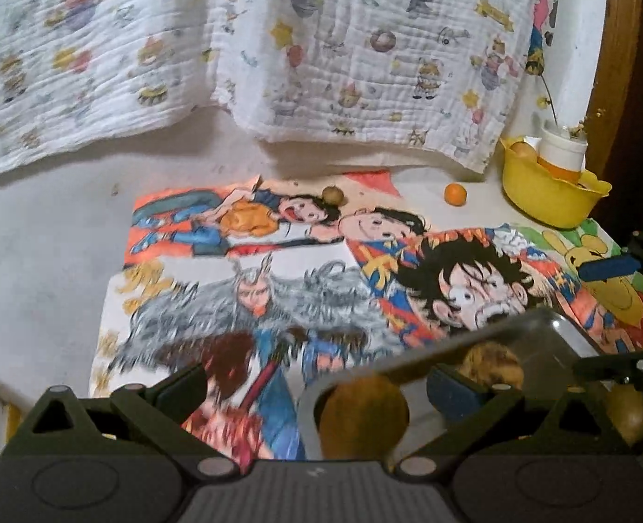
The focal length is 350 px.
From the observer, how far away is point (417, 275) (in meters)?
0.354

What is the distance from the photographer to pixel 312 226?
410 millimetres

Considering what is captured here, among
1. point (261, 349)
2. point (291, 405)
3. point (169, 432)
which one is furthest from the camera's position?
point (261, 349)

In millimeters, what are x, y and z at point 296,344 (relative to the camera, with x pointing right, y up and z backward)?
(-20, -64, -263)

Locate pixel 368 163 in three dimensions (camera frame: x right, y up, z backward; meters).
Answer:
(0.069, 0.144, -0.487)

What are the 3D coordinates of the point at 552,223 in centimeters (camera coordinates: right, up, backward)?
(37.5, 6.8, -46.7)

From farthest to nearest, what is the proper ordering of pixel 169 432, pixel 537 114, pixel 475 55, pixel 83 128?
pixel 537 114
pixel 475 55
pixel 83 128
pixel 169 432

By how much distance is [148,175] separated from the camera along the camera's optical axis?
409 millimetres

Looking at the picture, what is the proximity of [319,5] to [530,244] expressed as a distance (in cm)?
40.0

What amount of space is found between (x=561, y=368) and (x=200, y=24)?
51.9 centimetres

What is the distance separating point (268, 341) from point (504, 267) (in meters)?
0.298

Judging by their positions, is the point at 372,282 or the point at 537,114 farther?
the point at 537,114

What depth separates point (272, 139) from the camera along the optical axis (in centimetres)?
36.2

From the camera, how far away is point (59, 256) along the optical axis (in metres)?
0.419

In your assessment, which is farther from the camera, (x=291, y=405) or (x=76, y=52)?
(x=76, y=52)

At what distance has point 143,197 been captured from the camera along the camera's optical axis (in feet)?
1.370

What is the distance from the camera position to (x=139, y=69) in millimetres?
296

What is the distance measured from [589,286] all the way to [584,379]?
0.293 m

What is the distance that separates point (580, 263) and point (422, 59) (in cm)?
37.4

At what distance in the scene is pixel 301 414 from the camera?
0.211m

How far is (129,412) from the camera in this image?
0.247ft

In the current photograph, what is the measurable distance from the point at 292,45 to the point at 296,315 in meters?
0.278

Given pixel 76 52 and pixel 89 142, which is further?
pixel 89 142
